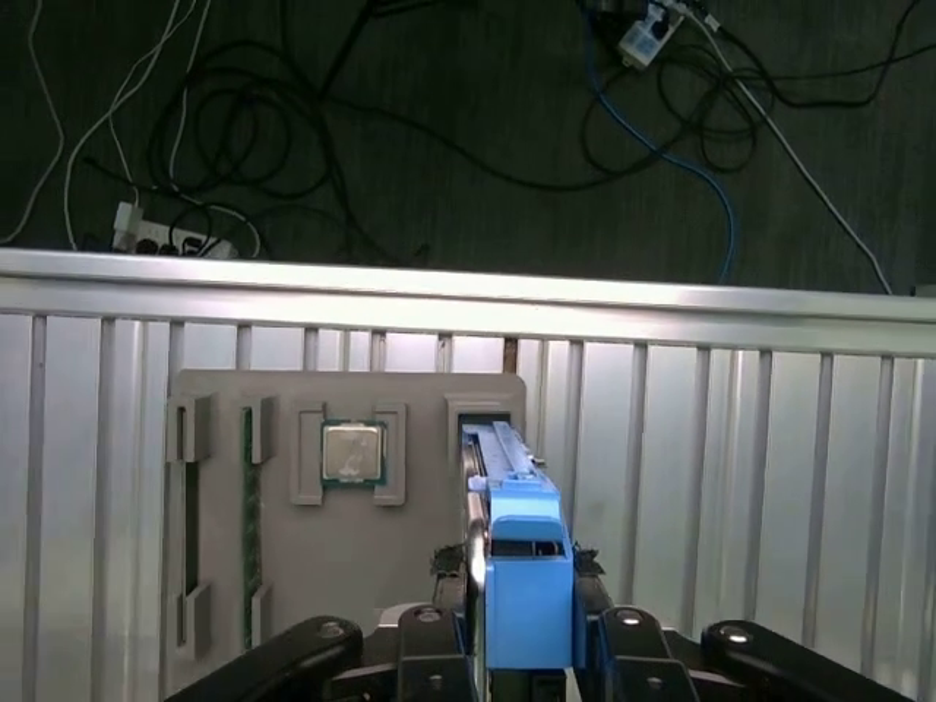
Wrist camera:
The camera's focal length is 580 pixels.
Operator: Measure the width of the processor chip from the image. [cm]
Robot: 3.7 centimeters
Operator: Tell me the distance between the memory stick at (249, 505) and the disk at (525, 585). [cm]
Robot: 23.6 centimeters
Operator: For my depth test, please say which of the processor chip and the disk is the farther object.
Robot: the processor chip
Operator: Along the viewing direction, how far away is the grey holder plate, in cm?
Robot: 34.4 centimeters
